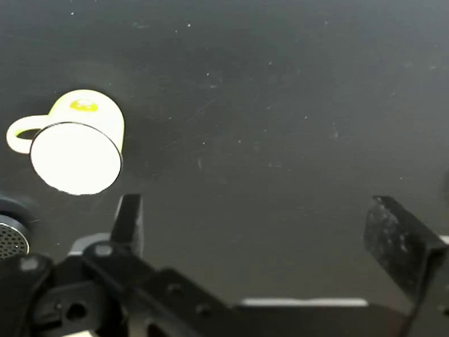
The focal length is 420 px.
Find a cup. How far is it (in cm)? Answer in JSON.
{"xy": [74, 146], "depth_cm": 42.4}
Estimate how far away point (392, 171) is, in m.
0.567
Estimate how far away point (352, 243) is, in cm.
65.3
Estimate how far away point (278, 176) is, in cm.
56.8
